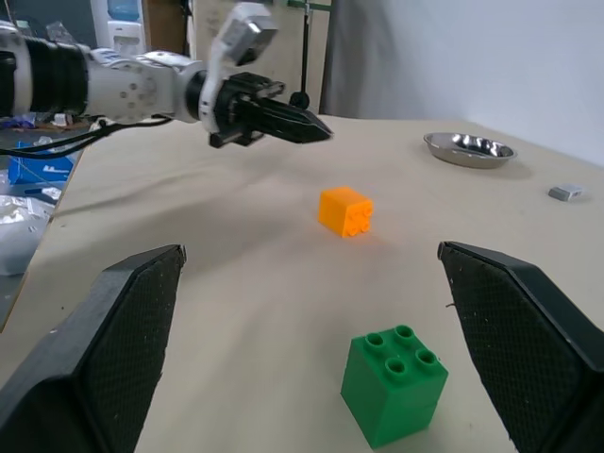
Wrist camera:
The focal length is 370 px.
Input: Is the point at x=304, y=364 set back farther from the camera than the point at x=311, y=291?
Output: no
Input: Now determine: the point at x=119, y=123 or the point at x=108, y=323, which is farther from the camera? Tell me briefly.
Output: The point at x=119, y=123 is further.
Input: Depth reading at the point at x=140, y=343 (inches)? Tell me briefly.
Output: Looks like 2.9 inches.
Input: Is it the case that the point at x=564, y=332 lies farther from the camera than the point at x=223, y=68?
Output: no
